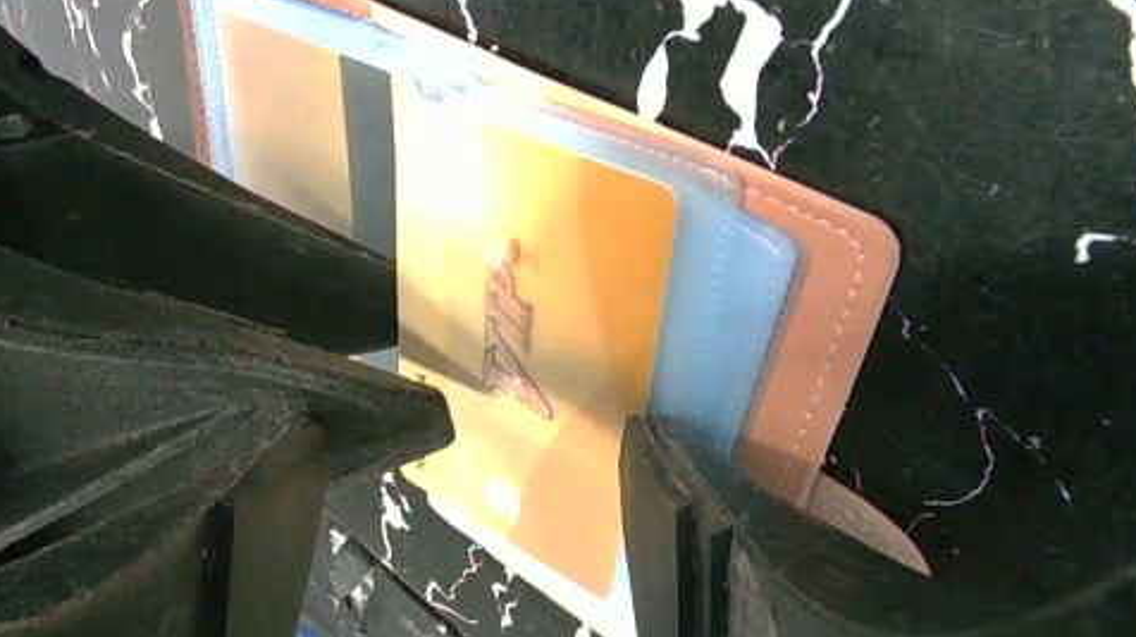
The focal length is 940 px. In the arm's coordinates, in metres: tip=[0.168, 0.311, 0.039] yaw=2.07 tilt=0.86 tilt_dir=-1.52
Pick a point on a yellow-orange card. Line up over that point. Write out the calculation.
Yellow-orange card: at (533, 244)
Going straight down, the gripper lands at: (549, 384)
Error right in the image ≈ -0.004 m
Error up in the image ≈ 0.025 m
Image right, in the arm's axes = (cos(yaw), sin(yaw)) = (cos(2.07), sin(2.07)) = (-0.479, 0.878)
Image up, in the arm's axes = (-sin(yaw), cos(yaw)) = (-0.878, -0.479)
Move = error right × image right + error up × image up = -0.004 × (-0.479, 0.878) + 0.025 × (-0.878, -0.479) = (-0.020, -0.015) m
New position = tip + move = (0.168, 0.311) + (-0.020, -0.015) = (0.148, 0.296) m
Distance to move = √((-0.020)² + (-0.015)²) = 0.025 m
Lined up before moving (within 0.02 m)? 0.025 ≥ 0.02, so no
